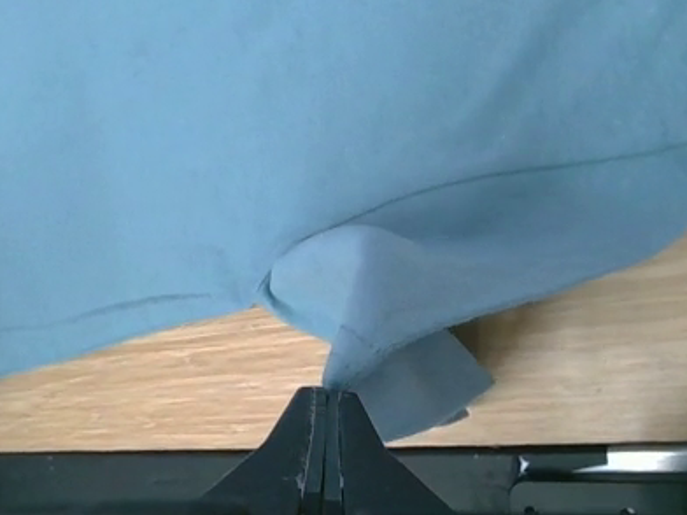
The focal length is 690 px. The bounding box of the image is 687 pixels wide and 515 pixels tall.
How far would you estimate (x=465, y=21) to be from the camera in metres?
0.297

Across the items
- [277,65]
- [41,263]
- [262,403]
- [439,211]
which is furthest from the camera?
[41,263]

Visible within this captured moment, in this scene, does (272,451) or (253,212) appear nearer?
(272,451)

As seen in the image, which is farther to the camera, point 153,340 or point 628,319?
point 153,340

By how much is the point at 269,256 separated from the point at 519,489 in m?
0.167

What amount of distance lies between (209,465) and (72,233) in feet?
0.546

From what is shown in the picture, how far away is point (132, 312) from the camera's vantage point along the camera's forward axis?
0.409 m

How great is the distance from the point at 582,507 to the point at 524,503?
2.5 cm

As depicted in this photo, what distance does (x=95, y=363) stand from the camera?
0.431 m

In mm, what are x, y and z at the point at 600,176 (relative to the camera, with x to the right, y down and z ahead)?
(101, -32, 275)

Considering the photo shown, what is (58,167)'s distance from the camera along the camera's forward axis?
0.426 m

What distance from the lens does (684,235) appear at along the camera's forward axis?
10.38 inches

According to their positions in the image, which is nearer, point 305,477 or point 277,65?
point 305,477

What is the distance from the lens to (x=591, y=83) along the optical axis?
275mm

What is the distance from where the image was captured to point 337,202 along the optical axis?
335 millimetres

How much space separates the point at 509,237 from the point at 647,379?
80 millimetres

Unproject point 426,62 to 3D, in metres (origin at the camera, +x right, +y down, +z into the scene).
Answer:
(0.036, -0.084, 0.307)

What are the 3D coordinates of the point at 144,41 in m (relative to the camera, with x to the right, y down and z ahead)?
(-0.108, -0.117, 0.382)

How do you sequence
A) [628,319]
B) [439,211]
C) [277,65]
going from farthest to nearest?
1. [277,65]
2. [439,211]
3. [628,319]

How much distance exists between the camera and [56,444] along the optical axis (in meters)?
0.459

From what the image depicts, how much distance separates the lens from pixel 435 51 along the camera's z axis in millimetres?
305

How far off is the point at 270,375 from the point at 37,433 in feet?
0.697

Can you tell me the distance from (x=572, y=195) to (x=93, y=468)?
345 millimetres
